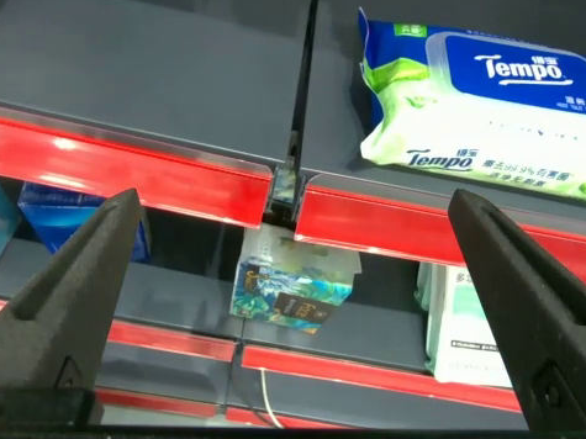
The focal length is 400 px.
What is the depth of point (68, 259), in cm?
8.8
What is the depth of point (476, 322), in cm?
59.1
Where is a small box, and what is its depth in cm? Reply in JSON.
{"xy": [294, 274], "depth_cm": 46.9}
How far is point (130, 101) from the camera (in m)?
0.264
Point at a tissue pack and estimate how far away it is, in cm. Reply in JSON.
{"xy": [502, 111], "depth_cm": 24.6}
